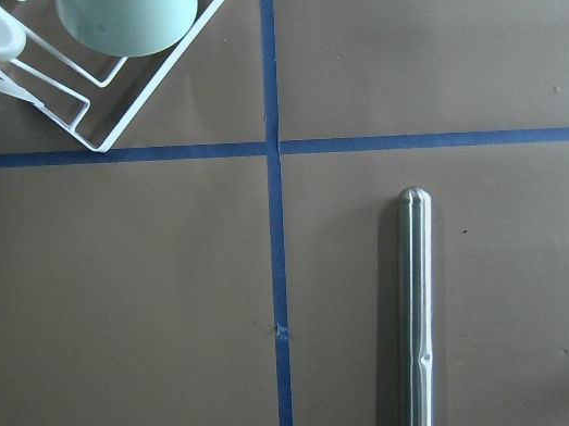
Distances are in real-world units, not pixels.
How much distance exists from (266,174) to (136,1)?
15.2 centimetres

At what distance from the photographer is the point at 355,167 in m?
0.362

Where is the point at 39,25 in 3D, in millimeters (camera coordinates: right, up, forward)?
(-173, 133, 354)

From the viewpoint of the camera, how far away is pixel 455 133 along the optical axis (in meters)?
0.362

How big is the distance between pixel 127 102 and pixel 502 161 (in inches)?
10.65

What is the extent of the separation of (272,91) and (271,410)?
229 millimetres

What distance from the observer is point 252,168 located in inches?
14.24

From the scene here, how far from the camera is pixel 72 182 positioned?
0.361 m

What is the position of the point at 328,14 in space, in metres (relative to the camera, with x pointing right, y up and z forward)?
(0.031, 0.141, 0.357)

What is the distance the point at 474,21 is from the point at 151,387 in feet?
1.149

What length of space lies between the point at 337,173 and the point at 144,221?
0.468 ft

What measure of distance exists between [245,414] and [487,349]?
182mm

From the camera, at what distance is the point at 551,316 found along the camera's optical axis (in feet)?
1.206

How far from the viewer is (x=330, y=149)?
1.189ft

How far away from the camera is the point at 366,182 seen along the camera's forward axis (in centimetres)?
36.3

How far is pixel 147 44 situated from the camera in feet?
0.862

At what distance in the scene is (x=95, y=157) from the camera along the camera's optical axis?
1.182 ft

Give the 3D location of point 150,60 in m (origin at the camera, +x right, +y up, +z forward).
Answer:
(-0.095, 0.108, 0.356)
